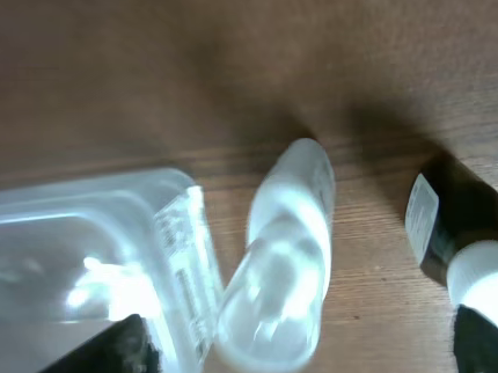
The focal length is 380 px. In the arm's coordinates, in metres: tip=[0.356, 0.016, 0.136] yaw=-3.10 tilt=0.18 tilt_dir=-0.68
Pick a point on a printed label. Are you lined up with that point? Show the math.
Printed label: at (423, 204)
Where the gripper would land: (301, 258)
Error right in the picture ≈ 0.054 m
Error up in the picture ≈ 0.001 m
Picture right, in the arm's axes = (cos(yaw), sin(yaw)) = (cos(-3.10), sin(-3.10)) = (-0.999, -0.042)
Picture up, in the arm's axes = (-sin(yaw), cos(yaw)) = (0.042, -0.999)
Move = error right × picture right + error up × picture up = 0.054 × (-0.999, -0.042) + 0.001 × (0.042, -0.999) = (-0.054, -0.003) m
Target = tip + move = (0.356, 0.016) + (-0.054, -0.003) = (0.302, 0.013) m
Distance to move = √((-0.054)² + (-0.003)²) = 0.054 m
Lined up (within 0.02 m)? 0.054 ≥ 0.02, so no
